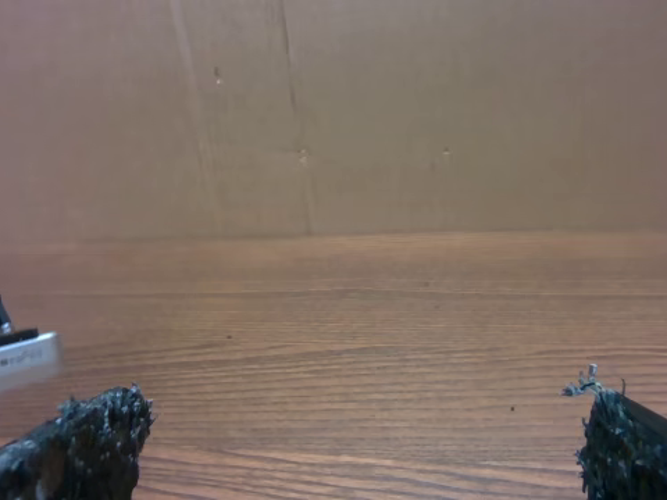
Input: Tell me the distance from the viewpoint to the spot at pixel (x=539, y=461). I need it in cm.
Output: 28.0cm
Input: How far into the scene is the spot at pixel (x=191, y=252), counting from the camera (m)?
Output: 0.658m
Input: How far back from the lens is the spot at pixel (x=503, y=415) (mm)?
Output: 318mm
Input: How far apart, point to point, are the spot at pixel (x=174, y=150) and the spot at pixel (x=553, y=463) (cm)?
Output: 59.3cm
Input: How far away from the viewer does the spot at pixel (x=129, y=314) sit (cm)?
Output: 51.8cm
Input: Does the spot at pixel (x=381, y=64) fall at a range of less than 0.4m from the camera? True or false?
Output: false
